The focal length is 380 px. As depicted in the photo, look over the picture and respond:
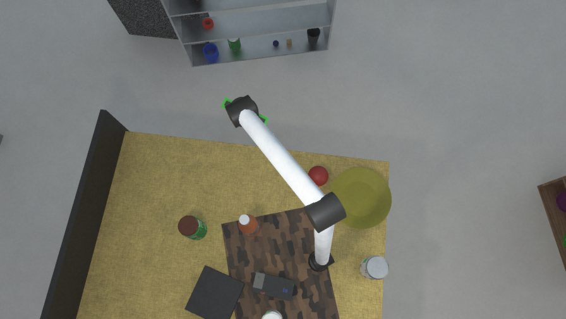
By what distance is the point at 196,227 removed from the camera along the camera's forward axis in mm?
1219

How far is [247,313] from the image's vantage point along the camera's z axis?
127.1 centimetres

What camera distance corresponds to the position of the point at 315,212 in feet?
2.200

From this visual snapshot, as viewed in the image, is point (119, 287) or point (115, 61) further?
point (115, 61)

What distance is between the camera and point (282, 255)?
132.4 centimetres

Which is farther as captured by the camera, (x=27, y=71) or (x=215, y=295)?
(x=27, y=71)

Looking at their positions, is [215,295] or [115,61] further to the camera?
[115,61]

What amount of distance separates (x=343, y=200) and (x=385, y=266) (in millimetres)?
274

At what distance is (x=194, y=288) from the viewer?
1273 millimetres

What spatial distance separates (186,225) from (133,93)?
4.685 ft

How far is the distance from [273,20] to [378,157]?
98.8 cm

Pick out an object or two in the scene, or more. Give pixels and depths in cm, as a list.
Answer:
- box (273, 286): 122.4 cm
- plate (362, 197): 137.5 cm
- jar (192, 228): 121.9 cm
- bottle (249, 225): 117.4 cm

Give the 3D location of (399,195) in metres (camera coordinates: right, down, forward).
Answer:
(0.654, 0.200, 2.149)

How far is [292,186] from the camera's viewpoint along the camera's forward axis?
0.727m

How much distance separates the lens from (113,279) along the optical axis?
131.0 cm

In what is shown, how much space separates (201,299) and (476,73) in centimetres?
207.9

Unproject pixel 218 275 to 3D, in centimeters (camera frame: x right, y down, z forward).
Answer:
(-21.5, 38.9, 128.4)

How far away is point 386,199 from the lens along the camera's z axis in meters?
1.357
